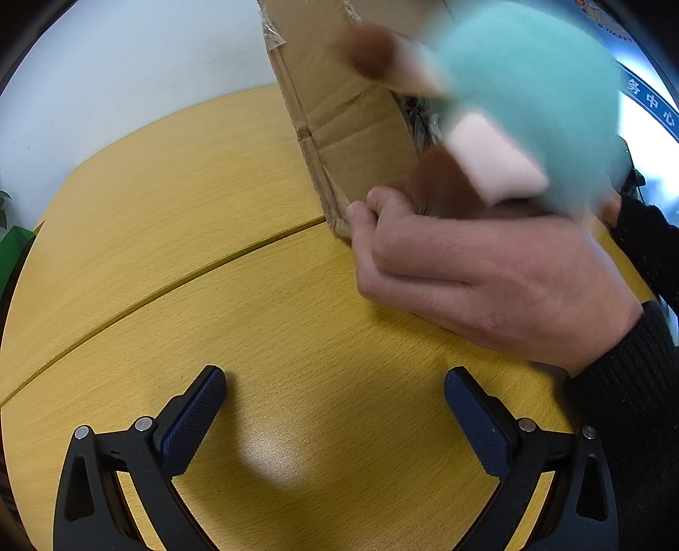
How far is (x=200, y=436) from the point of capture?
79 millimetres

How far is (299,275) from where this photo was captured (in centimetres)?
15.7

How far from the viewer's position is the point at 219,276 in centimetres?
15.7

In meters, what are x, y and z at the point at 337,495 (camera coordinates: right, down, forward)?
(0.001, 0.088, 0.088)

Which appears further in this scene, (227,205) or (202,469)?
(227,205)

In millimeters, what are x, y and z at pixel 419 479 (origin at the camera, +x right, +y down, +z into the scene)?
(37, 84, 91)

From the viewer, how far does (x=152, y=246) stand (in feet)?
0.578

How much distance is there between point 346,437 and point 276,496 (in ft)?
0.142

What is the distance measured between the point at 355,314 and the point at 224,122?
1.456 ft

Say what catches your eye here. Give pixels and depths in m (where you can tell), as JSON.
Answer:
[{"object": "box", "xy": [353, 128]}, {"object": "table", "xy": [169, 237], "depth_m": 0.181}, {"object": "blurred teal plush", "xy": [530, 97]}]

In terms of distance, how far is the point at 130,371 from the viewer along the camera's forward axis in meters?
0.116

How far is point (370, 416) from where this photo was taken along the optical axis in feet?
0.362

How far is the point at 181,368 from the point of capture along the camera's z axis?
120 millimetres

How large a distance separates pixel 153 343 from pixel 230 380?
6.0 cm

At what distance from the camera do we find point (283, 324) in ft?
0.454

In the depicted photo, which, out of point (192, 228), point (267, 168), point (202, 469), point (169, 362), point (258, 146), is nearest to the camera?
point (202, 469)

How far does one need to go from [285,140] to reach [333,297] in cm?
24.1

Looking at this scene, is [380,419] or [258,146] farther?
[258,146]
